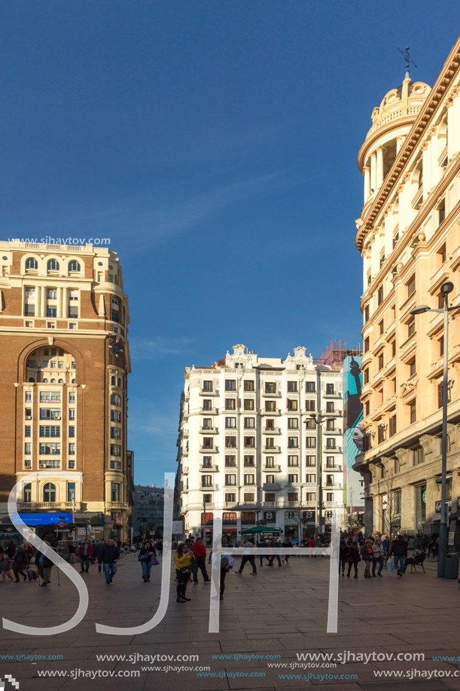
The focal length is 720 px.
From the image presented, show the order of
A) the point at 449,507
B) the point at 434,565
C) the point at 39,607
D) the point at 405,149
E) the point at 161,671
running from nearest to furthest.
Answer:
the point at 161,671 < the point at 39,607 < the point at 434,565 < the point at 449,507 < the point at 405,149

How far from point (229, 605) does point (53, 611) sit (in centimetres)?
393

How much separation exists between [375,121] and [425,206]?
1926cm

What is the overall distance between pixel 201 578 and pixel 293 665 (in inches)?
708

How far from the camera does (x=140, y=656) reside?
10.0 metres

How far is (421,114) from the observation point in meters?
45.0

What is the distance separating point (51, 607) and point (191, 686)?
9.61m

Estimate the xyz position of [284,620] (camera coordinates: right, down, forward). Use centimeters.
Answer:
(102, 515, 1350)

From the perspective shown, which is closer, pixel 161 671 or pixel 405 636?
pixel 161 671

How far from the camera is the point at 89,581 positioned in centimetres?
2731

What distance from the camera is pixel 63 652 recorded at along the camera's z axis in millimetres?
10359

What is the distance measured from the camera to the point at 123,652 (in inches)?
407

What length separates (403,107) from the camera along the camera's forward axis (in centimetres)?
5750

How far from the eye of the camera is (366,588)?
20.5m

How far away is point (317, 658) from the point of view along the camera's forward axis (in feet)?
31.3

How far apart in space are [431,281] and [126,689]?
38676 millimetres

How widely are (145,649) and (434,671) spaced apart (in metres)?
4.21

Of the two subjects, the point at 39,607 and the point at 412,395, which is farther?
the point at 412,395

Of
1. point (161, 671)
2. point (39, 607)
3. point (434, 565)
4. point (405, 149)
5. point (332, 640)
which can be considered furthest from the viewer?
point (405, 149)

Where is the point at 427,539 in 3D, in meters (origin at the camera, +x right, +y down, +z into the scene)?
(11.06, 10.89, 40.38)

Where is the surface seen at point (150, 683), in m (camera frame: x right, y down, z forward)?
(-0.93, 3.96, 8.43)

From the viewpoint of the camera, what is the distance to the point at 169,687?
27.0ft

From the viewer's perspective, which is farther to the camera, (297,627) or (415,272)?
(415,272)
